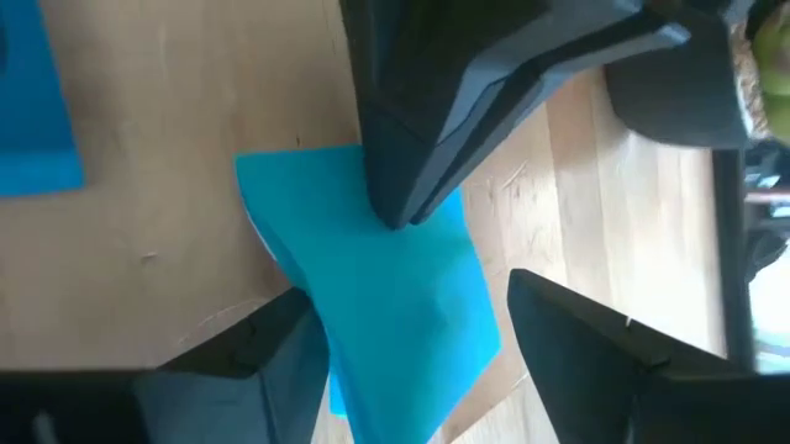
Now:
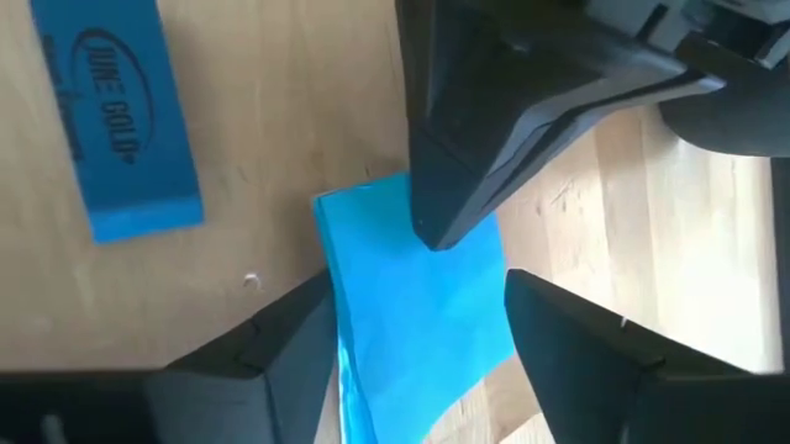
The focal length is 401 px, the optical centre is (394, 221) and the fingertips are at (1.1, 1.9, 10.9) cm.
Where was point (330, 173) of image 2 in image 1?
[253, 138]
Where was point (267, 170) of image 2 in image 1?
[174, 126]
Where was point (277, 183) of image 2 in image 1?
[186, 147]
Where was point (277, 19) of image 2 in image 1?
out of view
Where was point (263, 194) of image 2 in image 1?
[169, 153]
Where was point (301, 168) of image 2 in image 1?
[217, 131]
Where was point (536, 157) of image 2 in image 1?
[502, 118]
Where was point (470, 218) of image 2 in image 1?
[427, 193]
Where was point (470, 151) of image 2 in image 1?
[417, 114]
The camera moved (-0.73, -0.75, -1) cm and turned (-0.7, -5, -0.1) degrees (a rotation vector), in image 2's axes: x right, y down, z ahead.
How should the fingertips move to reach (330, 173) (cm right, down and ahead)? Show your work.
Match in image 1: (253, 138)
Lens distortion: small
Without the rotation = (253, 138) rotated by (0.7, 5, 0.1) degrees = (291, 135)
Disparity in x = 291 - 330 = -39 px
Pixels from centre = 291 - 394 = -103 px
Depth = (focal length × move right - pixels from centre × move ahead) / disparity = (401 × (-0.73) - (-103) × (-1)) / (-39) = (-292.73 - 103) / (-39) = -395.73 / (-39) = 10.1 cm
Right of the camera = (x - centre x) × depth / focal length = (330 - 394) × 10.1 / 401 = -1.6 cm
Down from the camera = (y - centre y) × depth / focal length = (173 - 221) × 10.1 / 401 = -1.2 cm
From the fingertips = (right, down, depth) - fingertips = (-1.6, -1.2, 10.1) - (1.1, 1.9, 10.9) = (-2.7, -3.1, -0.8) cm
Between the fingers? no
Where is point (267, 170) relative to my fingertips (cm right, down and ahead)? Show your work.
Match in image 1: (174, 126)
Lens distortion: small
Without the rotation = (174, 126) rotated by (0.7, 5, 0.1) degrees = (217, 125)
Disparity in x = 217 - 267 = -50 px
Pixels from centre = 217 - 394 = -177 px
Depth = (focal length × move right - pixels from centre × move ahead) / disparity = (401 × (-0.73) - (-177) × (-1)) / (-50) = (-292.73 - 177) / (-50) = -469.73 / (-50) = 9.4 cm
Right of the camera = (x - centre x) × depth / focal length = (267 - 394) × 9.4 / 401 = -3.0 cm
Down from the camera = (y - centre y) × depth / focal length = (170 - 221) × 9.4 / 401 = -1.2 cm
From the fingertips = (right, down, depth) - fingertips = (-3.0, -1.2, 9.4) - (1.1, 1.9, 10.9) = (-4.1, -3.1, -1.5) cm
Between the fingers? no
